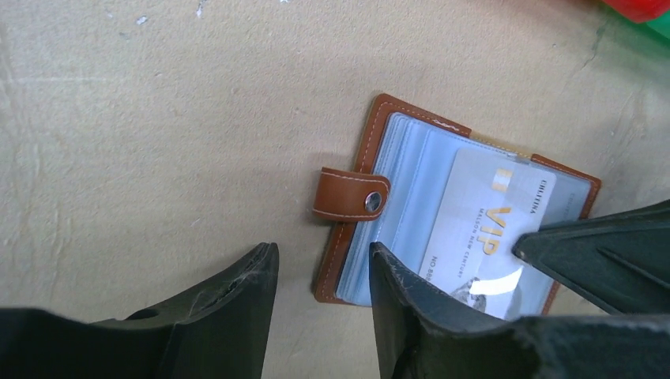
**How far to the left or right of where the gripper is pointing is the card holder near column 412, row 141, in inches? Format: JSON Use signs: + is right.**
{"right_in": 1.6}

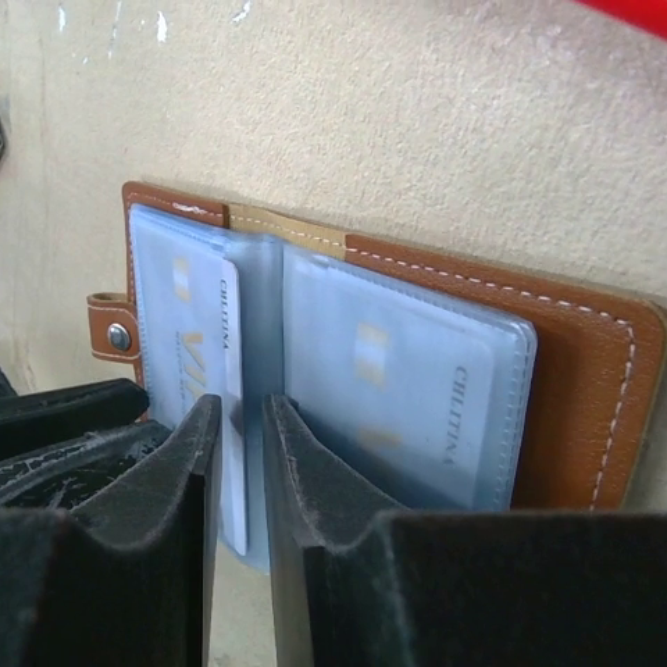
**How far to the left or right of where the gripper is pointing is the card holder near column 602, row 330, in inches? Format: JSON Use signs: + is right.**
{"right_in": 2.1}

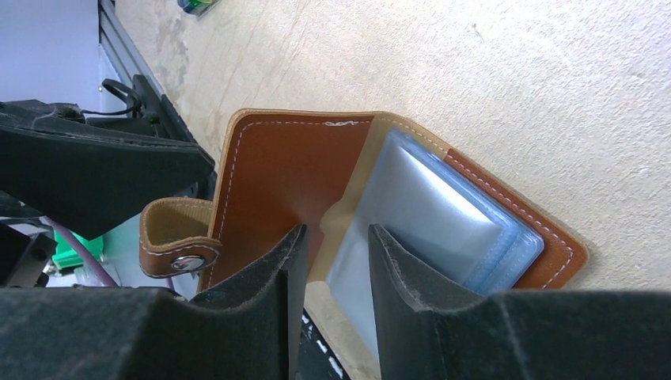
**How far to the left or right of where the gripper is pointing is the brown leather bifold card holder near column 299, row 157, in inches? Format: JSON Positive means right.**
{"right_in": -0.5}

